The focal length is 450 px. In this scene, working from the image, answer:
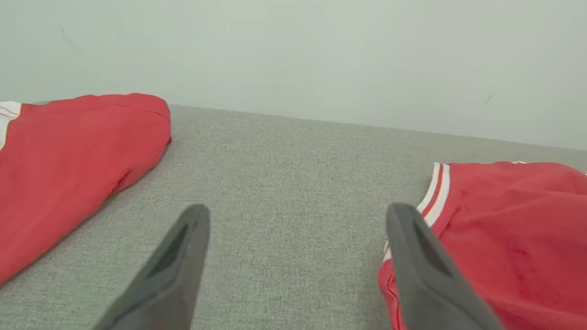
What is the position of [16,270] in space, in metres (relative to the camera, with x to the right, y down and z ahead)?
(-0.150, 0.057, 0.231)

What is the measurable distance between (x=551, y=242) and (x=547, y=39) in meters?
0.448

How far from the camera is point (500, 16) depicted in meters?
0.579

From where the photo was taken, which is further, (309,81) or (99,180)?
(309,81)

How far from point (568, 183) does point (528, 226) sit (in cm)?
8.3

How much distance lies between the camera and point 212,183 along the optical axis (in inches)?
12.73

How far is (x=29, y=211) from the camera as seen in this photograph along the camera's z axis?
0.261 metres

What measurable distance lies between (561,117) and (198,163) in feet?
1.786

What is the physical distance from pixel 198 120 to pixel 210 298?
0.241m

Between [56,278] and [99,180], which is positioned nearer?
[56,278]

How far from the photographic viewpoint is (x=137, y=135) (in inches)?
13.12

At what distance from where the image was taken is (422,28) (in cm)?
58.7

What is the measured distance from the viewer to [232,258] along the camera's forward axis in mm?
255

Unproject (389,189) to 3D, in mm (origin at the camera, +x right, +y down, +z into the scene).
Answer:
(74, 19, 336)

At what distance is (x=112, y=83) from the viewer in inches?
24.66

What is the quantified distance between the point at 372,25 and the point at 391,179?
0.307m

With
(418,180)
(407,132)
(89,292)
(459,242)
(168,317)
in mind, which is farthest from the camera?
(407,132)

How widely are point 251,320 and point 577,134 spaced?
2.037ft

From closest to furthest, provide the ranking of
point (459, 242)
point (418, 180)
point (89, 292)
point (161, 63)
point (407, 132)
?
1. point (89, 292)
2. point (459, 242)
3. point (418, 180)
4. point (407, 132)
5. point (161, 63)

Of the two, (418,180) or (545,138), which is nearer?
(418,180)

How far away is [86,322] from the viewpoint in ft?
0.691

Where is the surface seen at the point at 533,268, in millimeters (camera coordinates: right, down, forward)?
(136, 58, 240)

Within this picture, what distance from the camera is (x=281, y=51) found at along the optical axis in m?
0.604
